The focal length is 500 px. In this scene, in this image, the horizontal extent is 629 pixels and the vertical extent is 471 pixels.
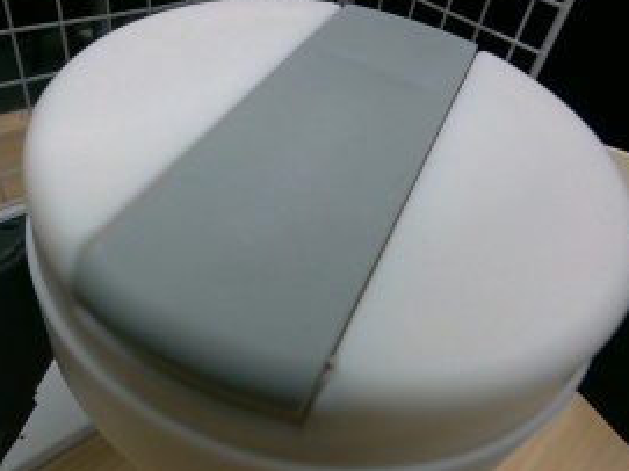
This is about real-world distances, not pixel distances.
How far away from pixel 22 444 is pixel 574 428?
251 millimetres

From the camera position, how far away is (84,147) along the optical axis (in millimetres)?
60

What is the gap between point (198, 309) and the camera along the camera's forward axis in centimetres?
4.7

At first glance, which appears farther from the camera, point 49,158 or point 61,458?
point 61,458

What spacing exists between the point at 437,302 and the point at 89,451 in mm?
198

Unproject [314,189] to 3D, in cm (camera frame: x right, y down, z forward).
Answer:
(0.0, -0.6, 6.1)

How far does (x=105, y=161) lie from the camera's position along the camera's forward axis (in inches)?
2.31

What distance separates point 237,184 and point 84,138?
0.021 m

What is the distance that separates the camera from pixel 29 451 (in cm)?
18.1

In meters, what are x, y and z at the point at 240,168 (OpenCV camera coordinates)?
(-0.009, -0.008, 0.061)

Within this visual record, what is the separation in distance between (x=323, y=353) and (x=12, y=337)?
0.050 metres

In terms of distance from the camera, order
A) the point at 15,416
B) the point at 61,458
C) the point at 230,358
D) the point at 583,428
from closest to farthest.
the point at 230,358 < the point at 15,416 < the point at 61,458 < the point at 583,428

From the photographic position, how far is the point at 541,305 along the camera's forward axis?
2.22 inches

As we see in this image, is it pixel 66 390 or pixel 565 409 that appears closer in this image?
pixel 66 390

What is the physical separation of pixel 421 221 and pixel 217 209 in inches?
0.95

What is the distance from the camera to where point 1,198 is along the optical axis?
0.284 metres

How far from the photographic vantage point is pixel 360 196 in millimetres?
62

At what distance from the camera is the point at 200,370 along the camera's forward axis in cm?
4.6

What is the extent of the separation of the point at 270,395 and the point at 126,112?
0.043 m

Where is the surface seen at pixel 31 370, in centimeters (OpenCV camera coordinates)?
(-4.4, 2.1, 7.4)

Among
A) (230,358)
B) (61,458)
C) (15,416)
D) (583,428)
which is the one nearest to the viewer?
(230,358)

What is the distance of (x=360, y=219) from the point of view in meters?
0.059
